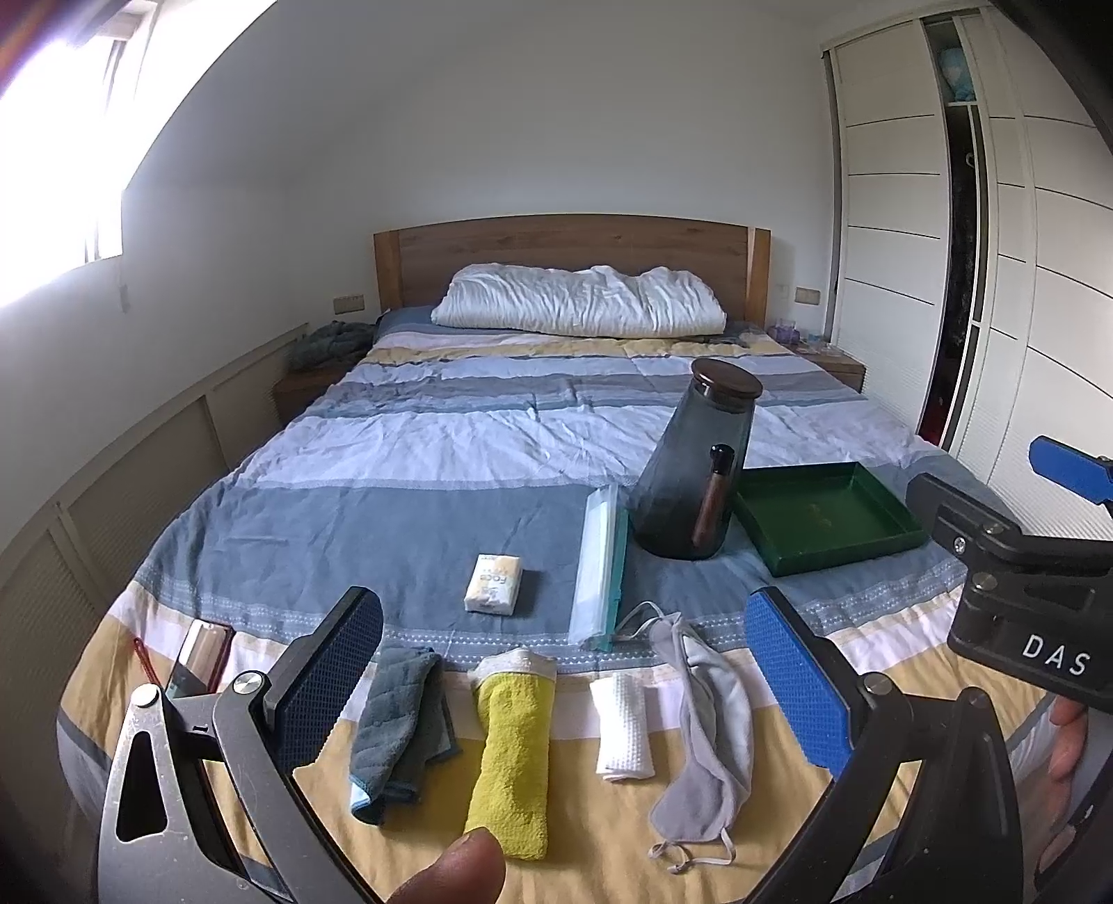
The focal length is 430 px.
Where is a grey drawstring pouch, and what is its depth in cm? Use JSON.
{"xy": [708, 722], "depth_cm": 29.4}
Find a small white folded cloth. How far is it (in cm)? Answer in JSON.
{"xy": [620, 725], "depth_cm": 30.7}
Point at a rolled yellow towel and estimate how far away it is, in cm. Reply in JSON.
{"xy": [512, 755], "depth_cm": 27.1}
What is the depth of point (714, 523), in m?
0.440
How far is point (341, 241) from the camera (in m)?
1.610
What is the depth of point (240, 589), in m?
0.430
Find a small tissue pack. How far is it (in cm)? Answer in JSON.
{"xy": [492, 582], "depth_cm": 44.7}
